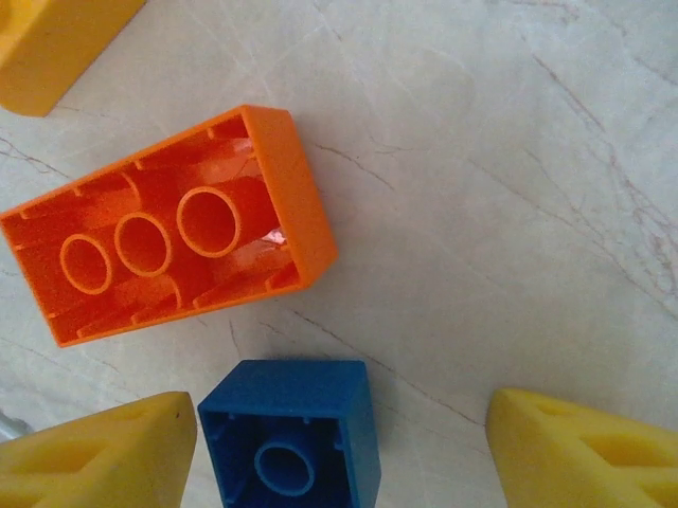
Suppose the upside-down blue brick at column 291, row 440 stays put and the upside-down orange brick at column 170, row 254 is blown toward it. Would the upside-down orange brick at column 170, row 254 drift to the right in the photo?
Yes
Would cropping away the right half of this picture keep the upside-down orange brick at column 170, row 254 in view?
Yes
